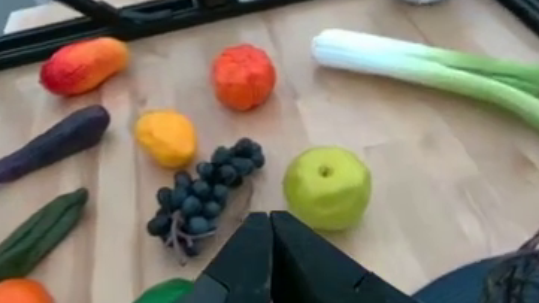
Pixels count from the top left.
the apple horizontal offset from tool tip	Right: 75 mm.
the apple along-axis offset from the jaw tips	260 mm.
